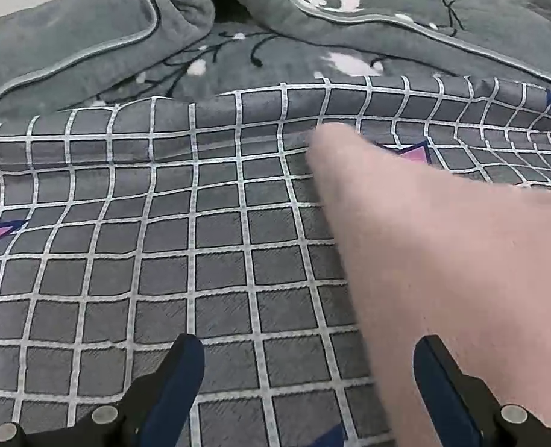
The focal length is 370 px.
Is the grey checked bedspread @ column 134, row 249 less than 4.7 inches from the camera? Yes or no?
No
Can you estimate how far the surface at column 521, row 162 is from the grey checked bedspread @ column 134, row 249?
Between the grey checked bedspread @ column 134, row 249 and the surface at column 521, row 162, the distance is 17.0 inches.
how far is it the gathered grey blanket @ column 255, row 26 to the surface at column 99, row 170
The 3D distance between the gathered grey blanket @ column 255, row 26 and the surface at column 99, row 170 comes to 8.7 inches.
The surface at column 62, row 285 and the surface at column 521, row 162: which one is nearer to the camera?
Of the surface at column 62, row 285 and the surface at column 521, row 162, nearest the camera position is the surface at column 62, row 285.
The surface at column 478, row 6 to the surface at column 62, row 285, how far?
The distance separating the surface at column 478, row 6 and the surface at column 62, row 285 is roughly 24.1 inches.
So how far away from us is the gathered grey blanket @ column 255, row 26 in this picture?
The camera is separated from the gathered grey blanket @ column 255, row 26 by 14.4 inches.
